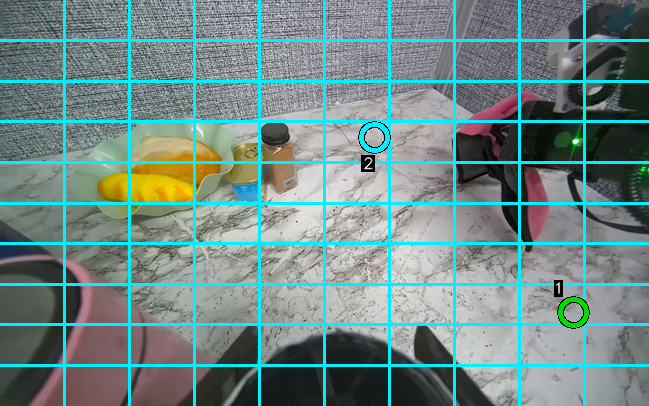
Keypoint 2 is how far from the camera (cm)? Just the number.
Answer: 52.4
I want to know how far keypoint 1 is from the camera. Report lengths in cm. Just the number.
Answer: 28.7
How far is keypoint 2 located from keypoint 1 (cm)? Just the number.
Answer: 42.0
